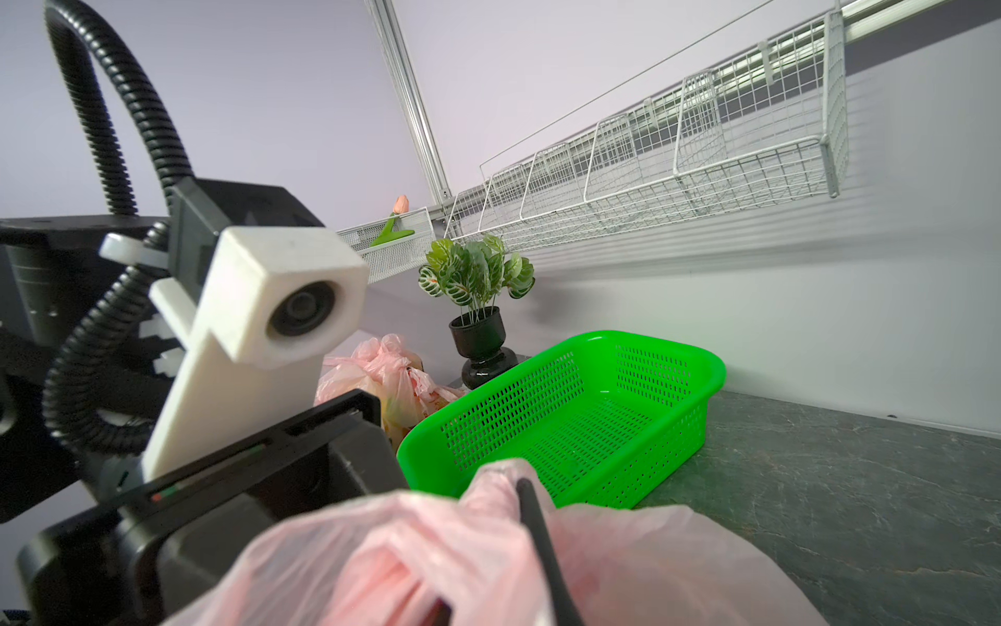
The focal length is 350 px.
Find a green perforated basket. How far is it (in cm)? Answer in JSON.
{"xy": [596, 411], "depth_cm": 54.7}
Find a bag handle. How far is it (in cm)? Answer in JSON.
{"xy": [433, 553], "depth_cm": 6.7}
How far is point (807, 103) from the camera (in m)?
0.363
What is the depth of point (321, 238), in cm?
9.0
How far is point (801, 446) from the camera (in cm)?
38.4
